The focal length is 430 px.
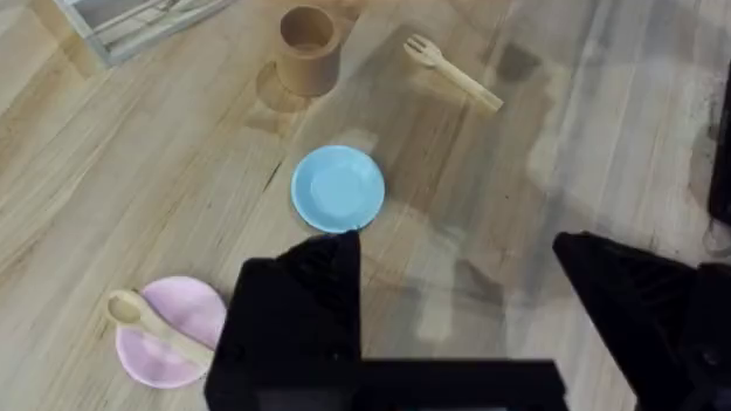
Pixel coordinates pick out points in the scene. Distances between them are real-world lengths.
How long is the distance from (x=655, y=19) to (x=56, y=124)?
2.006ft

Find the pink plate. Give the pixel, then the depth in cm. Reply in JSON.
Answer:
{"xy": [187, 310], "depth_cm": 32.0}

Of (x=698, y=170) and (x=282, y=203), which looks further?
(x=698, y=170)

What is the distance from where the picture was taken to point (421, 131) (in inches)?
15.76

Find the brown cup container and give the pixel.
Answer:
(308, 48)

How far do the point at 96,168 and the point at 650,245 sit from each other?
49.0 centimetres

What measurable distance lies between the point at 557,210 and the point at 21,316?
17.46 inches

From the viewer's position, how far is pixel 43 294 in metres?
0.318

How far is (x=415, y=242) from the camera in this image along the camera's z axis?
0.365 meters

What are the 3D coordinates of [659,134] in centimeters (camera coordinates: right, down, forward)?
(29.3, -7.1, 42.9)

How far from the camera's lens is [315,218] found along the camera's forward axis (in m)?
0.354

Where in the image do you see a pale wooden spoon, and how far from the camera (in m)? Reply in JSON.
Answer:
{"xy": [144, 320], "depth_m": 0.304}

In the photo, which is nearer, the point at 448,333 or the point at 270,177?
the point at 448,333

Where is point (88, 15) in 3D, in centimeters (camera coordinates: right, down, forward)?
(-24.0, -16.4, 36.7)

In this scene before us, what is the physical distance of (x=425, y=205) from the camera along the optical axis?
0.377 metres

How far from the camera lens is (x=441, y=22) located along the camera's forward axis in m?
0.443

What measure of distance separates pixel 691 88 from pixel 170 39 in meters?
0.530

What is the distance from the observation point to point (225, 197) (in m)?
0.359

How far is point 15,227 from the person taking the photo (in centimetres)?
33.1

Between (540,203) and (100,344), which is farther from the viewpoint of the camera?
(540,203)
